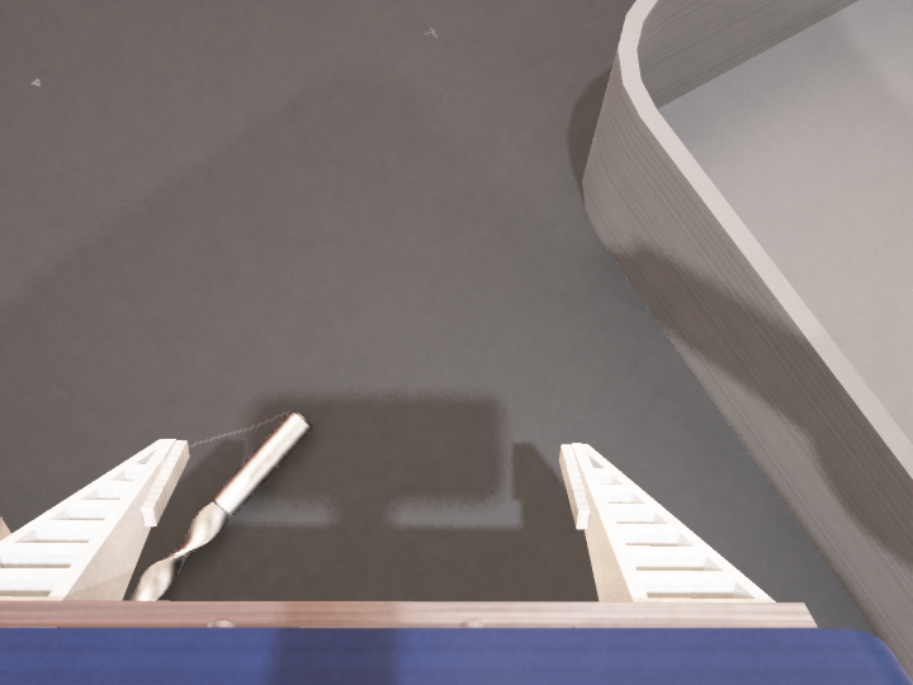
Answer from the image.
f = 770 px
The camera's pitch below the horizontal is 73 deg.
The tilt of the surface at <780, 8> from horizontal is 90 deg.
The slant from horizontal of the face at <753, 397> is 90 deg.
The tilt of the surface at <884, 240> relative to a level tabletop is 0 deg.
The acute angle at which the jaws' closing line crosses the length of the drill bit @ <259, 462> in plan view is 50 deg.
